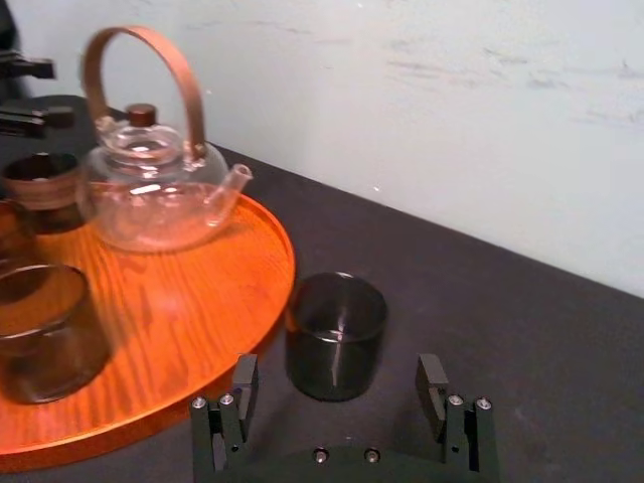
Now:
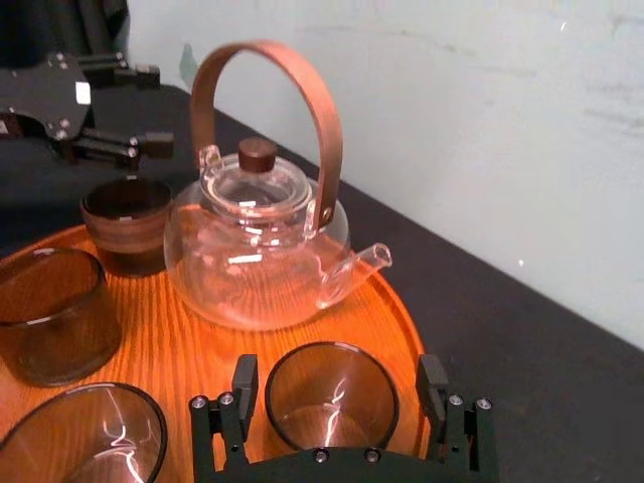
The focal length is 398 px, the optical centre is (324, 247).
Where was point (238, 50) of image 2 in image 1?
[114, 34]
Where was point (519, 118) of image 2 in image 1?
[349, 75]
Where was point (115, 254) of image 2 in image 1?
[36, 211]
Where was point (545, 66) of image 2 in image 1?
[356, 35]
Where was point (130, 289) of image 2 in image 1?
[54, 240]
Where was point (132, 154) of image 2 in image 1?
[37, 122]
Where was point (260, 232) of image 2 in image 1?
[153, 169]
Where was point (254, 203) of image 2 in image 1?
[145, 149]
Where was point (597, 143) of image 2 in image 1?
[399, 85]
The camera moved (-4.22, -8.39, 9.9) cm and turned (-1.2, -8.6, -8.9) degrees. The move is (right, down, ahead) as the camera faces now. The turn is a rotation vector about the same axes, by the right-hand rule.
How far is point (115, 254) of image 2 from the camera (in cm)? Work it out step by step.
In image 1: (36, 211)
Lens distortion: small
Without the rotation = (36, 211) rotated by (1.2, 8.6, 8.9) degrees = (126, 170)
Shift in y = 170 - 254 = -84 px
Pixels from centre = 170 - 247 = -77 px
Depth = (focal length * move down - pixels from centre * move ahead) / shift = (398 * (-8.39) - (-77) * 9.9) / (-84) = (-3339.22 - (-762.3)) / (-84) = -2576.92 / (-84) = 30.7 cm
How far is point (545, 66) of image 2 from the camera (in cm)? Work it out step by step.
In image 1: (356, 35)
Lens distortion: small
Without the rotation = (356, 35) rotated by (1.2, 8.6, 8.9) degrees = (453, 30)
Shift in x = 453 - 545 = -92 px
Pixels from centre = 453 - 324 = 129 px
Depth = (focal length * move right - pixels from centre * move ahead) / shift = (398 * (-4.22) - 129 * 9.9) / (-92) = (-1679.56 - 1277.1) / (-92) = -2956.66 / (-92) = 32.1 cm
